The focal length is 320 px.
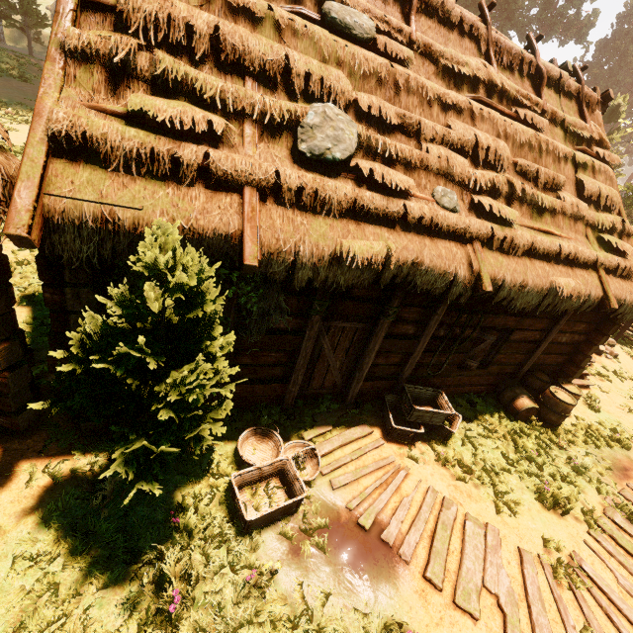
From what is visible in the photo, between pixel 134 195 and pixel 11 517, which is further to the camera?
pixel 11 517

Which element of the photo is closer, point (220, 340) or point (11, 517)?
point (220, 340)

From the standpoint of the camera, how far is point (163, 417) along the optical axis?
2869mm

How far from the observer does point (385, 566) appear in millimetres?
4402

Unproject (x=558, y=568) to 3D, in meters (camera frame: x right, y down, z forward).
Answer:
(3.79, 3.95, 4.96)

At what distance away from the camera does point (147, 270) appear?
259 cm

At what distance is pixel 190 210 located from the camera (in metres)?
3.60

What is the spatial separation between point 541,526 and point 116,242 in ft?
26.2

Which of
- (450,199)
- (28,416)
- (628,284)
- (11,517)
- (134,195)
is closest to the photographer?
(134,195)

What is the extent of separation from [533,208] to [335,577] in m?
7.59

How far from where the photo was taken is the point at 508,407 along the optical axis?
819 cm

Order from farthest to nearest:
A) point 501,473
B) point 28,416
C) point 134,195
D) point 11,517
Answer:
point 501,473 > point 28,416 > point 11,517 > point 134,195

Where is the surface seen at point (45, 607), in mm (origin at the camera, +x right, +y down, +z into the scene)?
(-2743, 2942, 3197)

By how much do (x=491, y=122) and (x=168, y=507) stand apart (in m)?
8.85

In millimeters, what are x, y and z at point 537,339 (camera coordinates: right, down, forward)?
(5620, 591, 8047)

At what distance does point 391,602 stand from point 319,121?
6.44 meters

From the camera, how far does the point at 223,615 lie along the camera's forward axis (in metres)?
3.47

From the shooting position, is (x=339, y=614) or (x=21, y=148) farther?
(x=21, y=148)

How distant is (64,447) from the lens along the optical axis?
14.9ft

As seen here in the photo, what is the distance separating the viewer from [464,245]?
5547 mm

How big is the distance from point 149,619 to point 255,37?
7040mm

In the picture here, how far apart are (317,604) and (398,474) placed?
252 centimetres

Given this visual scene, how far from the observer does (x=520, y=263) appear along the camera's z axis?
6094 mm
